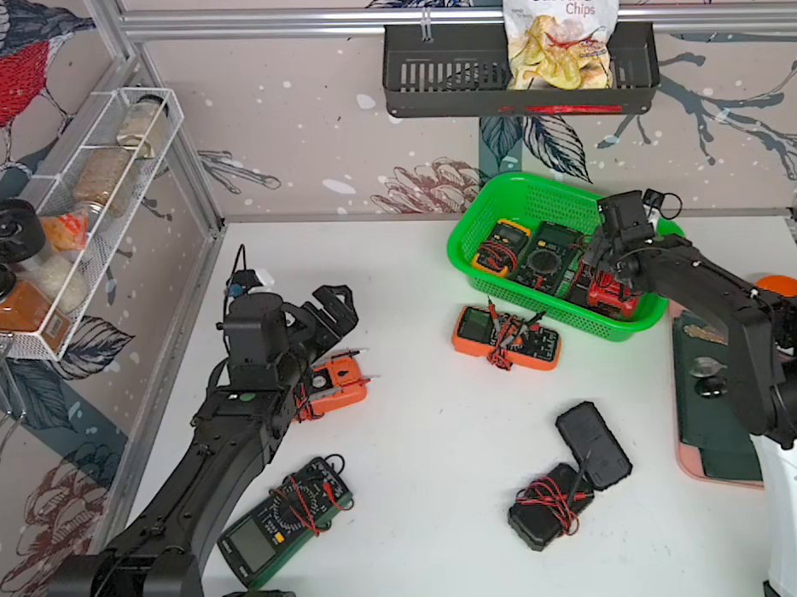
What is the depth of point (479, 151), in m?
1.181
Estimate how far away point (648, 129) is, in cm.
116.1
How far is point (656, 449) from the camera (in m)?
0.913
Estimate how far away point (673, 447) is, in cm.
92.2
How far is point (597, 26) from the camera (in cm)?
85.9
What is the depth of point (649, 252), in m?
0.786
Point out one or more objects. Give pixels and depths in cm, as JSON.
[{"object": "black case with leads", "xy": [549, 507], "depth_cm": 82.0}, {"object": "black flat case", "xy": [596, 447], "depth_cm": 88.7}, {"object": "Chuba cassava chips bag", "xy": [562, 29], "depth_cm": 85.1}]
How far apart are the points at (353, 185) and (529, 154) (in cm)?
35.2
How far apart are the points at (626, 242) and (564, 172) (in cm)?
40.1
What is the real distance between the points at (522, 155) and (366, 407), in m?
0.555
